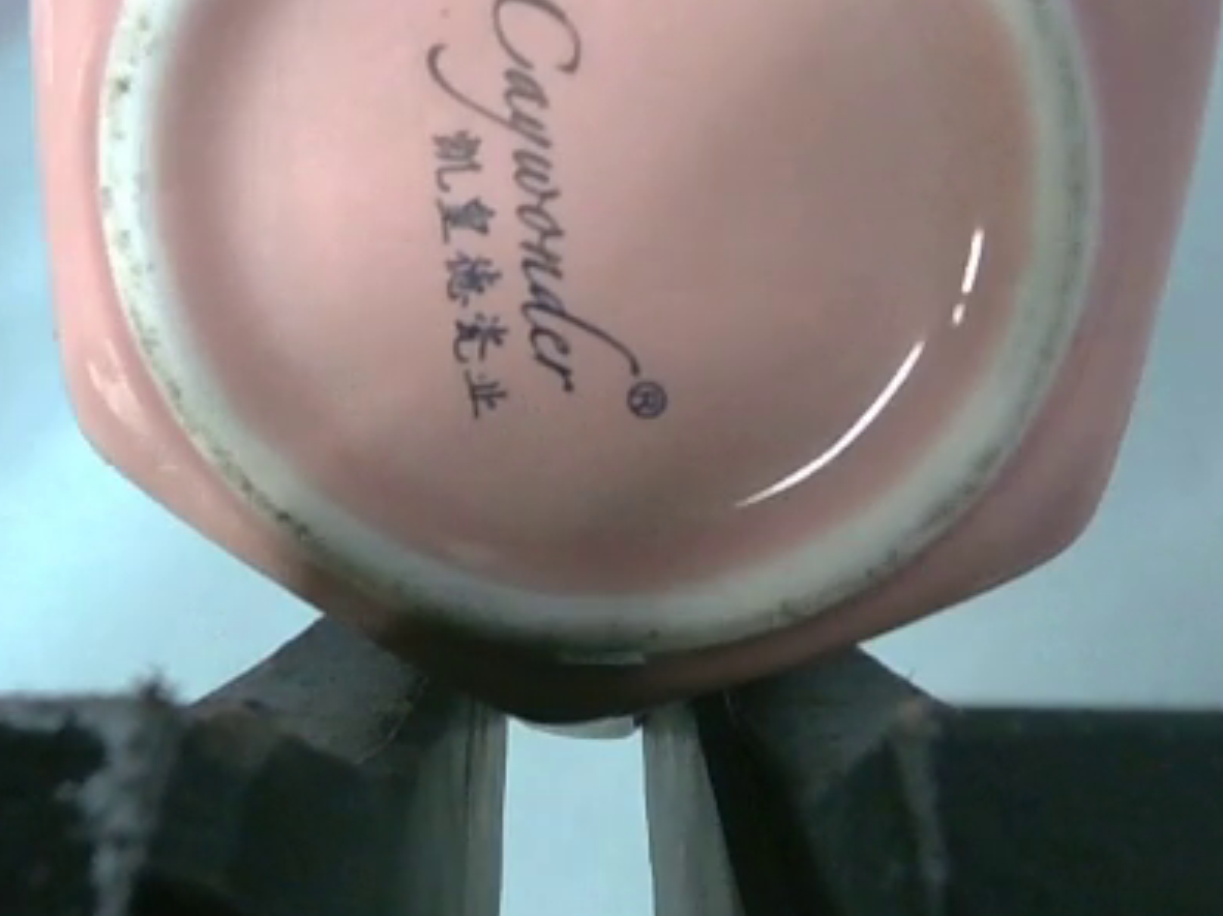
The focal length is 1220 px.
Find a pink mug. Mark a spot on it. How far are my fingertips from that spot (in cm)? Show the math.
Where the fingertips would meet: pixel (578, 486), depth ≈ 14.9 cm
Pink mug: pixel (625, 38), depth ≈ 7.5 cm
Forward = object depth - fingertip depth = 7.5 - 14.9 = -7.4 cm
Right of the fingertips ≈ 0.3 cm
Down from the fingertips ≈ -3.6 cm
Distance = sqrt(forward^2 + right^2 + down^2) = sqrt((-7.4)^2 + 0.3^2 + (-3.6)^2) = 8.2 cm
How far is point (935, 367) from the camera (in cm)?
7.8
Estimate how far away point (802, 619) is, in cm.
8.0
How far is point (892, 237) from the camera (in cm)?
7.7
